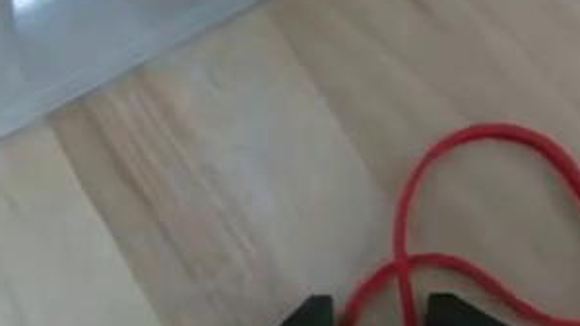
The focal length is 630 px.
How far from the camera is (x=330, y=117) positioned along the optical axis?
10.7 centimetres

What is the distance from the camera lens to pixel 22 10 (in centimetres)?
11.3

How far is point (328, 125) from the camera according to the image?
0.107 m

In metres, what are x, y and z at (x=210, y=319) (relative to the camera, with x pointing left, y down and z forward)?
(0.013, 0.026, 0.104)

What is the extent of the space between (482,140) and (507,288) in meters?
0.025

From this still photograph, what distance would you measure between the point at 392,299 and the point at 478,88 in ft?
0.126

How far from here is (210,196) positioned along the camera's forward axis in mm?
107

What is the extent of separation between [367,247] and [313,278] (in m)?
0.010

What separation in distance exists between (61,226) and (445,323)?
66mm

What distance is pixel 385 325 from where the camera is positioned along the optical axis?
10.2 centimetres

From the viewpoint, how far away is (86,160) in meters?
0.110

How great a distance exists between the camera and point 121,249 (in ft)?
0.352

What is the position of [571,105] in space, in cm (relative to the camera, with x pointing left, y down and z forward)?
(-4.7, -1.0, 10.4)

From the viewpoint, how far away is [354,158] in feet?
0.348

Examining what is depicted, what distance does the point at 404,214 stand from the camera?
0.104 meters

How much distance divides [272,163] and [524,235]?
44 mm

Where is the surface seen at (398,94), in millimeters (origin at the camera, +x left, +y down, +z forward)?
(-19, -12, 107)

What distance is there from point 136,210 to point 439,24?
2.39 inches
